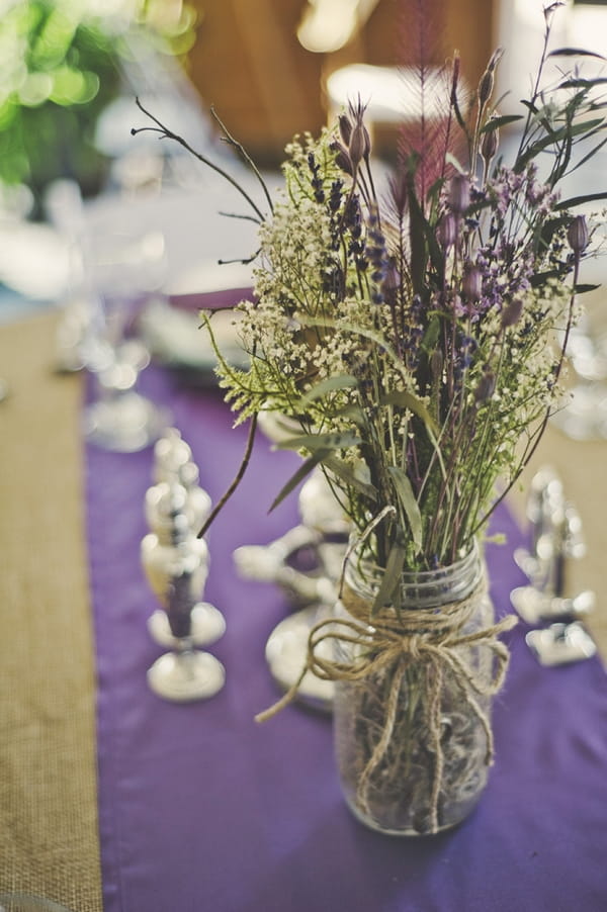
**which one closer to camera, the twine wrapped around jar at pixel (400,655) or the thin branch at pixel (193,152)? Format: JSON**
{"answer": "thin branch"}

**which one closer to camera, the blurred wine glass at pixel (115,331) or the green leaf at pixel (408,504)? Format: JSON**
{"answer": "green leaf"}

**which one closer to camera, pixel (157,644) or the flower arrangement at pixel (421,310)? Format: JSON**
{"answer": "flower arrangement at pixel (421,310)"}

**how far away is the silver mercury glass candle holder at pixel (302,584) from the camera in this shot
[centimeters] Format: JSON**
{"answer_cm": 99.0}

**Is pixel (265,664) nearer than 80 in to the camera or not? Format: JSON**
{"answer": true}

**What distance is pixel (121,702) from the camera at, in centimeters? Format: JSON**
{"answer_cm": 92.2}

